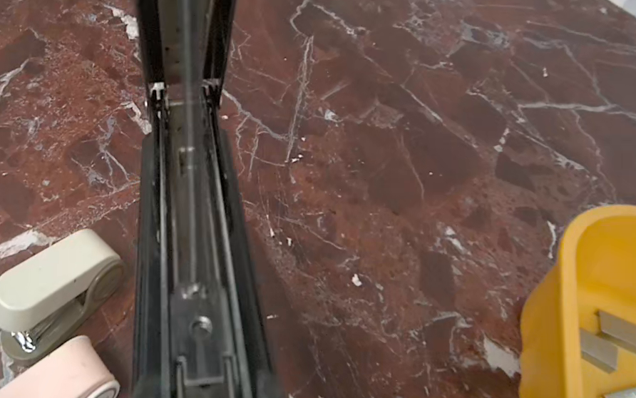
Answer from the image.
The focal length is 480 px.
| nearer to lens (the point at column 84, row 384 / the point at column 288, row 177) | The point at column 84, row 384. |
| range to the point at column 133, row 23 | 38.1 cm. |
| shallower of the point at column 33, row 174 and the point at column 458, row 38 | The point at column 33, row 174. |
